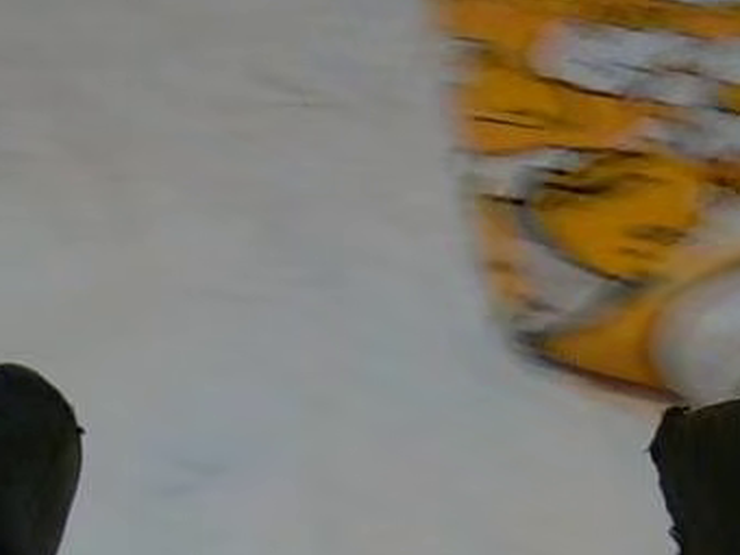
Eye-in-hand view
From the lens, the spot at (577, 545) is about 32.2cm away.
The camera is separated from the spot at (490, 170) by 57.2cm.
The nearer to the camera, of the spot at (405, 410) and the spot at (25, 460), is the spot at (25, 460).
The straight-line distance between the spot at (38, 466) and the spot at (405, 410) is 30.2cm.
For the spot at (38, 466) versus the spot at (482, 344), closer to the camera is the spot at (38, 466).
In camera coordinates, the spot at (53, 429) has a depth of 9.3cm.
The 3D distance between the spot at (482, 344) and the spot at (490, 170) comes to 17.9cm.
